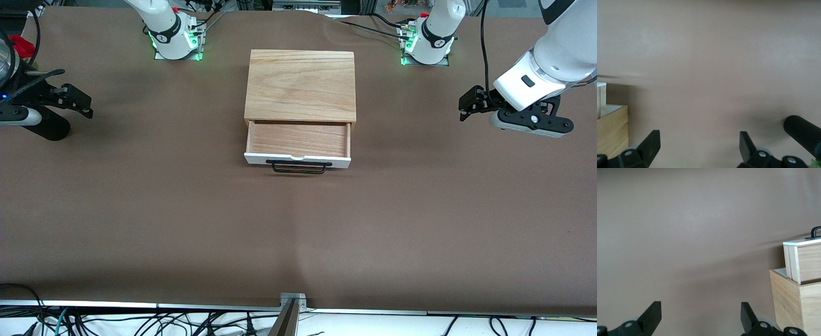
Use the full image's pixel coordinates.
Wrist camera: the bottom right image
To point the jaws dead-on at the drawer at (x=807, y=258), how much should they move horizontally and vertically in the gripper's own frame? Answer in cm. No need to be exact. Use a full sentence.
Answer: To point right at the drawer at (x=807, y=258), I need to shift 32cm right and 2cm up.
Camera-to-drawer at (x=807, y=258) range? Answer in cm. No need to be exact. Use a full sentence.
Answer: The photo places the drawer at (x=807, y=258) at a depth of 43cm.
